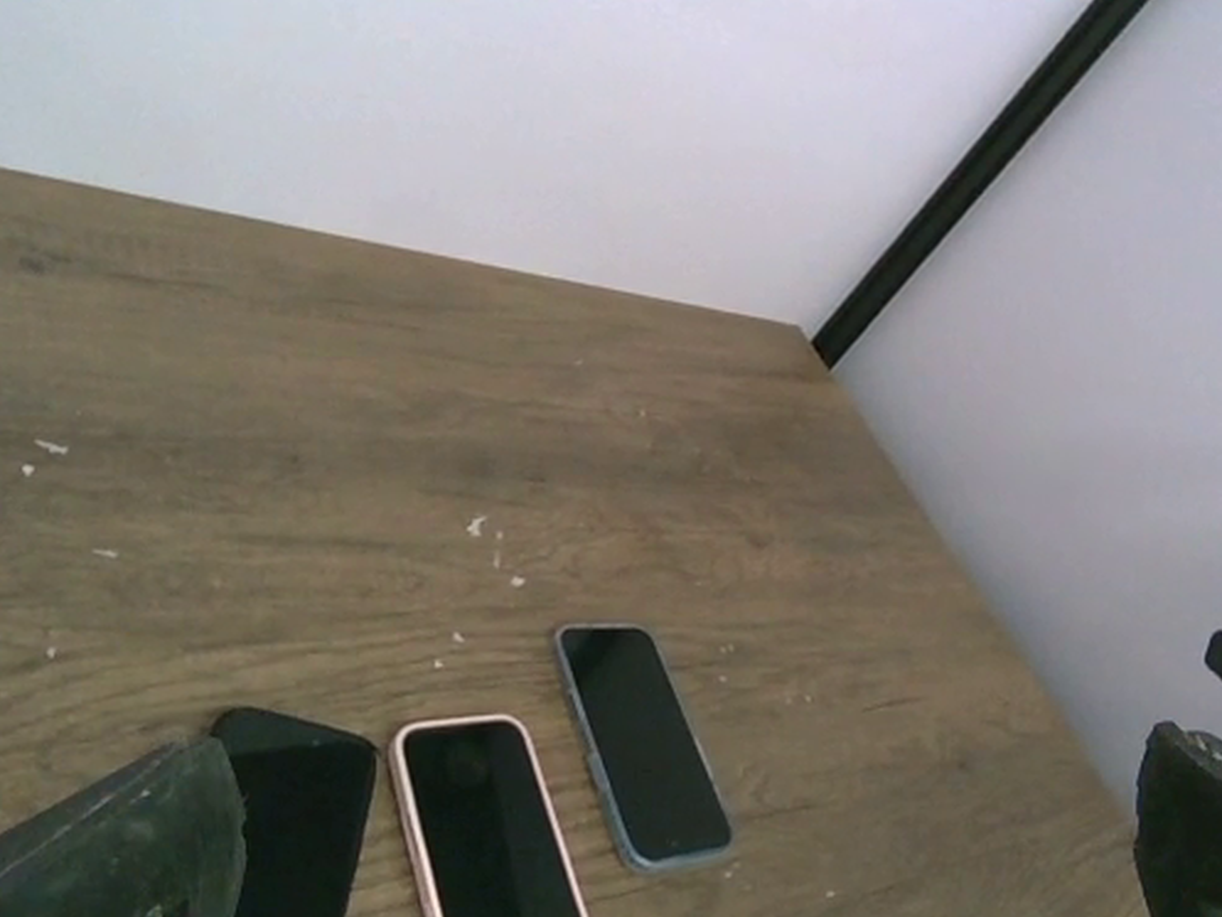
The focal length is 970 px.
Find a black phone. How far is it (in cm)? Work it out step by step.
Pixel: (667, 817)
Edges: (599, 626), (685, 864)
Apparent span = √((685 - 599)² + (864 - 626)²) = 253 px
Physical span ≈ 14.9 cm
Depth = focal length × physical span / apparent span = 970 × 14.9 / 253 = 57.1 cm
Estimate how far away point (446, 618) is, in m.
0.551
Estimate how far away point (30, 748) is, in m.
0.392
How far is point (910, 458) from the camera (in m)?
1.024
